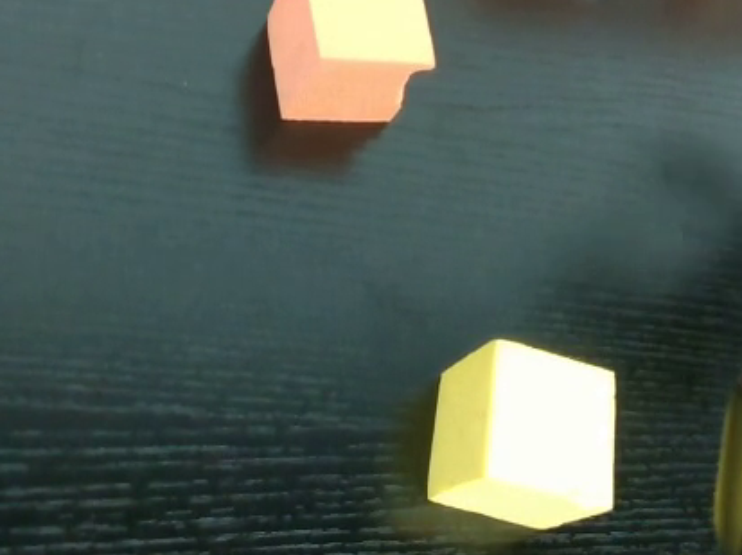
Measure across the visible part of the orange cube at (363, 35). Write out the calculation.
Physical size ~ 5.1 cm
Edge pixels: (268, 35), (430, 35)
Size in pixels = 430 - 268 = 162 px
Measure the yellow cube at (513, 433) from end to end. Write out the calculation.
Physical size ~ 4.9 cm
Edge pixels: (434, 423), (613, 446)
Size in pixels = sqrt((613 - 434)**2 + (446 - 423)**2) = 180 px
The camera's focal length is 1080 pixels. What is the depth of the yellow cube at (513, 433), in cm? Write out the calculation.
Depth = focal length * physical size / size in pixels = 1080 * 4.9 / 180 = 29.4 cm
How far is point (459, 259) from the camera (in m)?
0.33
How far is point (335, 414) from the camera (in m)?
0.29
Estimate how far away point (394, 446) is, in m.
0.30
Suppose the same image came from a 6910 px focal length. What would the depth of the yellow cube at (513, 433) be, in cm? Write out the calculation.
Depth = focal length * physical size / size in pixels = 6910 * 4.9 / 180 = 188.1 cm
